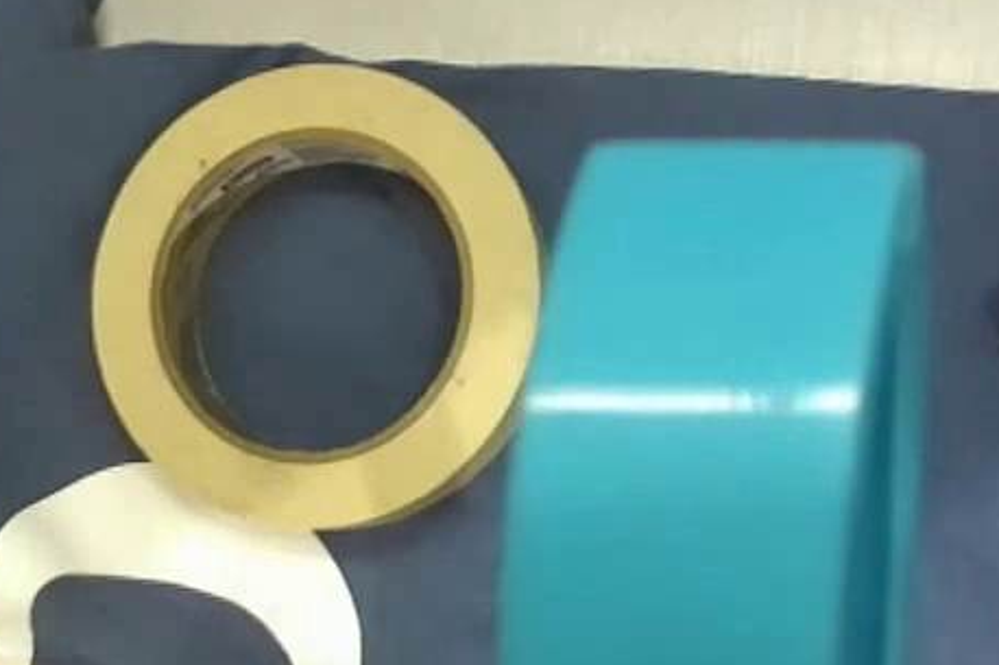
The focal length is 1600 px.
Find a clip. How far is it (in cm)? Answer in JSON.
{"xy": [690, 581], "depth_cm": 11.6}
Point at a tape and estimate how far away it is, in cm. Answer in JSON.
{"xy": [319, 485], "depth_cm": 37.6}
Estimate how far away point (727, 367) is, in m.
0.116
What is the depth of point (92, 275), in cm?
41.4
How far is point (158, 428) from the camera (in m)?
0.390
